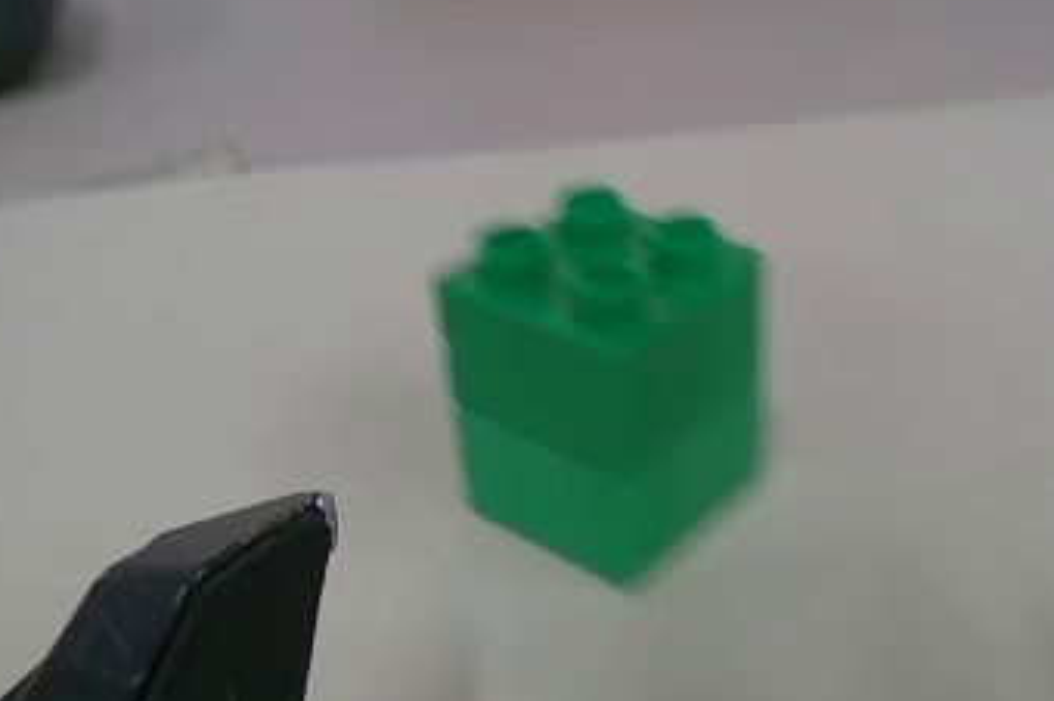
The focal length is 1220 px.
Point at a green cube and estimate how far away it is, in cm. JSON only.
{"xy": [596, 330], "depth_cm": 14.3}
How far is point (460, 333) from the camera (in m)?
0.15
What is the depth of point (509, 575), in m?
0.17
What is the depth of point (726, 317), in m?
0.15
